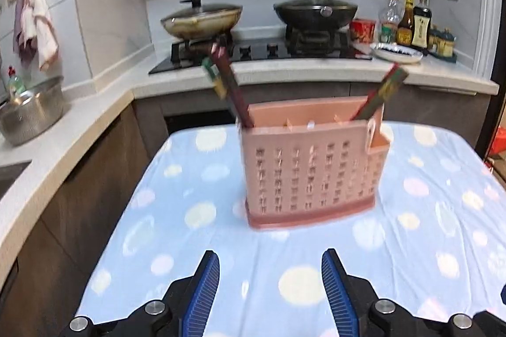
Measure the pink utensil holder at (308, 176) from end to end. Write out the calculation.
Actual span ≈ 15.9 cm
Opposite edges: (309, 99), (322, 221)
Apparent span = √((322 − 309)² + (221 − 99)²) = 123 px
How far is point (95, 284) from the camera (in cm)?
27.7
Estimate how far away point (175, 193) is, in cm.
40.8
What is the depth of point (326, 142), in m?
0.276
